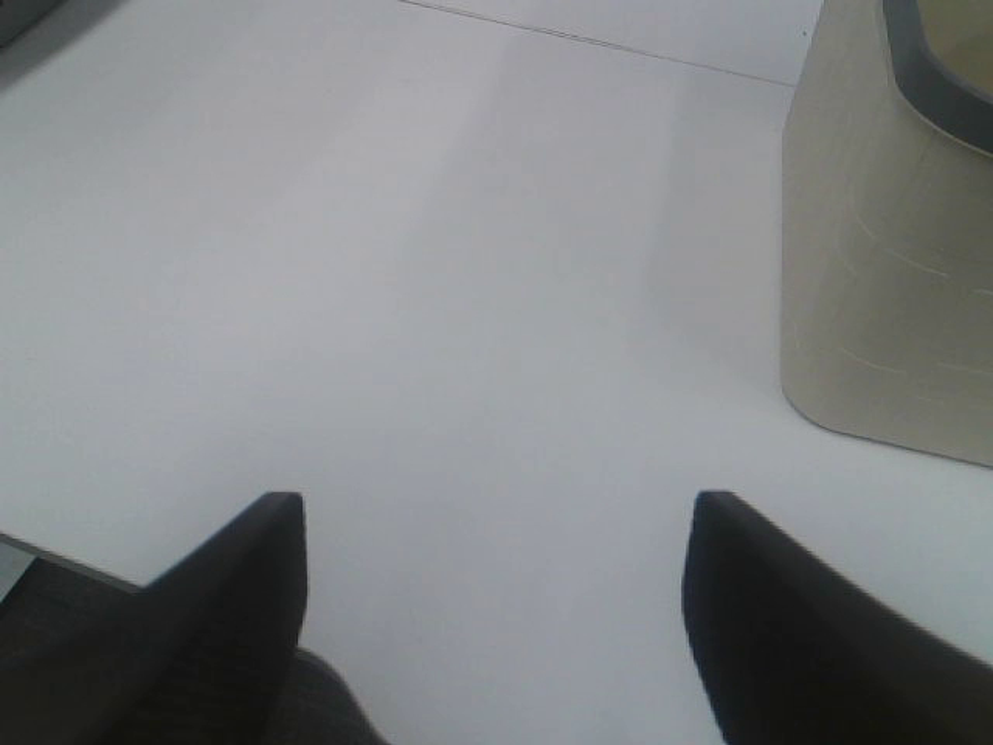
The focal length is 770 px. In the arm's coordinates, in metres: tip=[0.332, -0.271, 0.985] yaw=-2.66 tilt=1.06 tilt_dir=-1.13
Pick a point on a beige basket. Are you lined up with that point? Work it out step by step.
Beige basket: pixel (892, 263)
Going straight down, the gripper lands: below the image
Gap right in the image ≈ 0.185 m
Gap up in the image ≈ 0.189 m
Image right, in the arm's axes = (cos(yaw), sin(yaw)) = (cos(-2.66), sin(-2.66)) = (-0.886, -0.463)
Image up, in the arm's axes = (-sin(yaw), cos(yaw)) = (0.463, -0.886)
Move = gap right × image right + gap up × image up = 0.185 × (-0.886, -0.463) + 0.189 × (0.463, -0.886) = (-0.076, -0.253) m
New position = tip + move = (0.332, -0.271) + (-0.076, -0.253) = (0.256, -0.524) m
Length of the move = √((-0.076)² + (-0.253)²) = 0.264 m
Lined up (within 0.02 m)? 0.264 ≥ 0.02, so no
